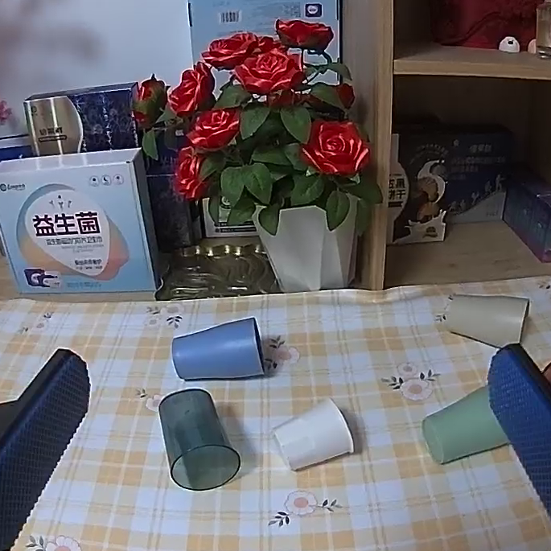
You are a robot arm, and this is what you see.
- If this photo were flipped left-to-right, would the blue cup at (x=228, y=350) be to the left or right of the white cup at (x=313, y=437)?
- Right.
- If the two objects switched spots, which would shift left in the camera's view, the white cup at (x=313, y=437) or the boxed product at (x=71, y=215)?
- The white cup.
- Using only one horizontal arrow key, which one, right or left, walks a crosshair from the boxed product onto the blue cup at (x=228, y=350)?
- Right.
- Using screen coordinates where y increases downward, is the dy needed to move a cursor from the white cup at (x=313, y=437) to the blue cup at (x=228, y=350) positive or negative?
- Negative.
